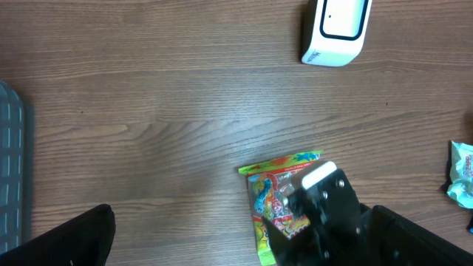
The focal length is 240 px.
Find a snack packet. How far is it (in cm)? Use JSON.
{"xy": [460, 188], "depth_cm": 43.4}
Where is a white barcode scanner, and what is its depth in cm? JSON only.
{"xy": [335, 18], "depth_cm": 37.5}
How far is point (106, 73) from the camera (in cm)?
39.8
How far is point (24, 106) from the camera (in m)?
0.380
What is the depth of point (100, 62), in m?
0.398
